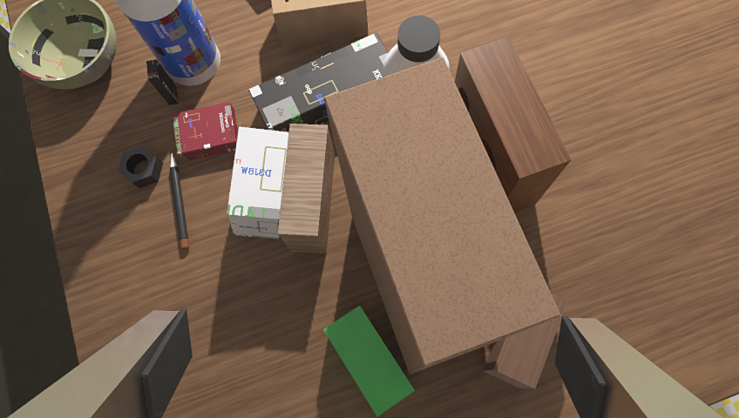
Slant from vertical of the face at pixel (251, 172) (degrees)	80
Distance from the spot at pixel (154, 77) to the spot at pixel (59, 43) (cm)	15
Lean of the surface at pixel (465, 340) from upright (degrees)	90
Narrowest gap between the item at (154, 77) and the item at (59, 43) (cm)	5
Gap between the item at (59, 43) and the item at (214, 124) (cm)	8
